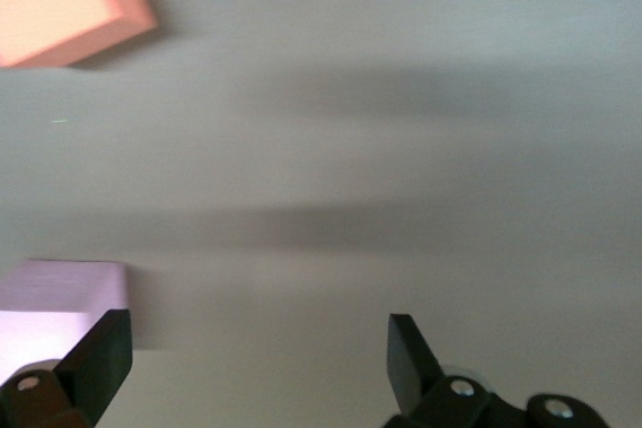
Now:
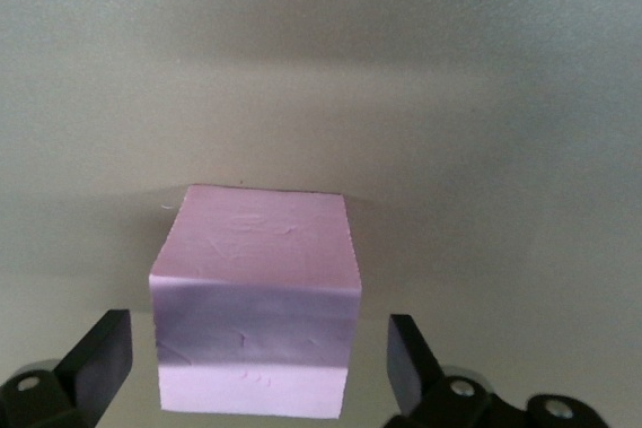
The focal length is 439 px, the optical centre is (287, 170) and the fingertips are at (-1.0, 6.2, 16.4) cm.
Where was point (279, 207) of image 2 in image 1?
[71, 271]
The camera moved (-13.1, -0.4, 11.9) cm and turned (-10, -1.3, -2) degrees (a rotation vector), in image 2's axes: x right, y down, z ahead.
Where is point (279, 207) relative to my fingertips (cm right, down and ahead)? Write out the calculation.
Match in image 1: (71, 271)
Lens distortion: small
Corrected for the turn = (71, 271) rotated by (10, 1.3, 2) degrees = (86, 185)
Parallax in x = 86 - 279 = -193 px
Pixels from centre = 86 - 287 = -201 px
Depth = (focal length * move right - pixels from centre * move ahead) / parallax = (439 * (-13.1) - (-201) * 11.9) / (-193) = (-5750.9 - (-2391.9)) / (-193) = -3359 / (-193) = 17.4 cm
Right of the camera = (x - centre x) * depth / focal length = (279 - 287) * 17.4 / 439 = -0.3 cm
Down from the camera = (y - centre y) * depth / focal length = (207 - 170) * 17.4 / 439 = 1.5 cm
Offset = (right, down, depth) - fingertips = (-0.3, 1.5, 17.4) - (-1.0, 6.2, 16.4) = (0.7, -4.7, 1.0) cm
Is that point where the fingertips would close? no
